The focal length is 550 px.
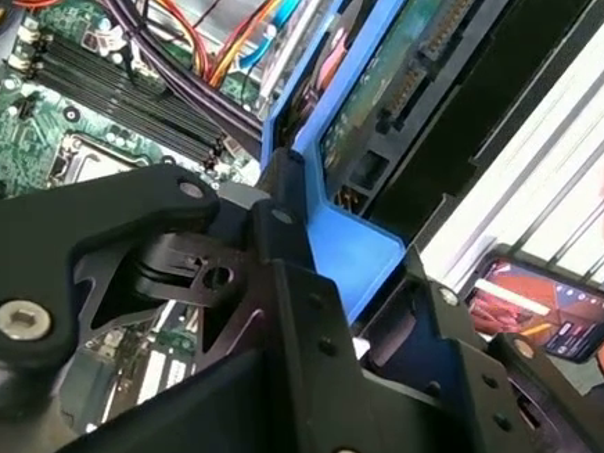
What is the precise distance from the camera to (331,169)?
14.3 centimetres

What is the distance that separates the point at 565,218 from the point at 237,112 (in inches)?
12.00

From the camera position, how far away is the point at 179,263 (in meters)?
0.11

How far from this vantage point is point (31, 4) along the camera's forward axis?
12.78 inches

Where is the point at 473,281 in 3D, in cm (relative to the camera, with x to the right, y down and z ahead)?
(14.9, 4.8, 47.7)

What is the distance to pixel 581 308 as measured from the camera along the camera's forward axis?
49.9 cm

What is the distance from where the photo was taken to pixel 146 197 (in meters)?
0.10

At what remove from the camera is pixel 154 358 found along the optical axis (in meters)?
0.47

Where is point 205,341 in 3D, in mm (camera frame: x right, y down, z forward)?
(-19, 23, 107)

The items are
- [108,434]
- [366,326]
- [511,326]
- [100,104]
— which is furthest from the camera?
[511,326]

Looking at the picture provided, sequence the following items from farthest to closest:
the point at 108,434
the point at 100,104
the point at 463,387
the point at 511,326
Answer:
the point at 511,326
the point at 100,104
the point at 463,387
the point at 108,434

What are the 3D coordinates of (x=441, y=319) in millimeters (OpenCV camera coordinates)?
(29, 19, 114)

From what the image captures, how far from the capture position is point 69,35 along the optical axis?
362mm

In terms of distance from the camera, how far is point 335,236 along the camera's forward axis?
0.13 meters

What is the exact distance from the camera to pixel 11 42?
37.1cm

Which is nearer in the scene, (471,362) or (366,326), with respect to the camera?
(471,362)

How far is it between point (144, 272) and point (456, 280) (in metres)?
0.43

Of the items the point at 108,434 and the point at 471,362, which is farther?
the point at 471,362

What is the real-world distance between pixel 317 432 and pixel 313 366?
11mm

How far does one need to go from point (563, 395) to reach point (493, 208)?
0.37 m

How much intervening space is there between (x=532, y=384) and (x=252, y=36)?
26.4cm

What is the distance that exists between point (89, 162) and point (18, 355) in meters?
0.37

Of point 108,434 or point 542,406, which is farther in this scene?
point 542,406
